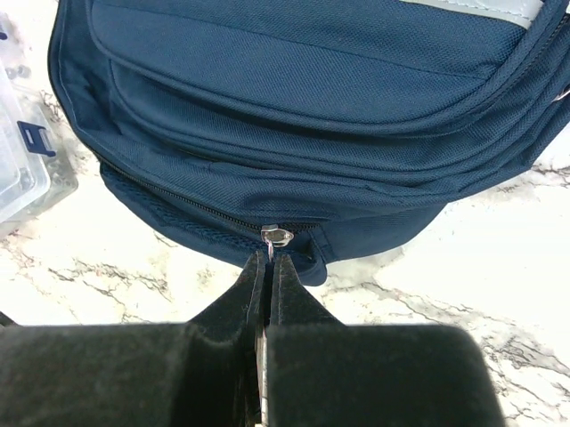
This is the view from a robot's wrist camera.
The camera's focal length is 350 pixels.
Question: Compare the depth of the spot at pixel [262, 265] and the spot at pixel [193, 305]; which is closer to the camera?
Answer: In this photo, of the spot at pixel [262, 265] and the spot at pixel [193, 305], the one closer to the camera is the spot at pixel [262, 265].

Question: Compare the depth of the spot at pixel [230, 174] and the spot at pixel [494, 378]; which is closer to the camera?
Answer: In this photo, of the spot at pixel [230, 174] and the spot at pixel [494, 378], the one closer to the camera is the spot at pixel [230, 174].

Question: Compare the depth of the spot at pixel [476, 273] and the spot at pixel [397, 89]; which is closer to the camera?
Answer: In this photo, of the spot at pixel [476, 273] and the spot at pixel [397, 89], the one closer to the camera is the spot at pixel [397, 89].

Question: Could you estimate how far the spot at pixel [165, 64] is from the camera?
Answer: Looking through the camera, the spot at pixel [165, 64] is about 15.9 centimeters away.

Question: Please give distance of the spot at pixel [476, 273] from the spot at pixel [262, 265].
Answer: The vector from the spot at pixel [476, 273] to the spot at pixel [262, 265] has a length of 16.7 centimeters.

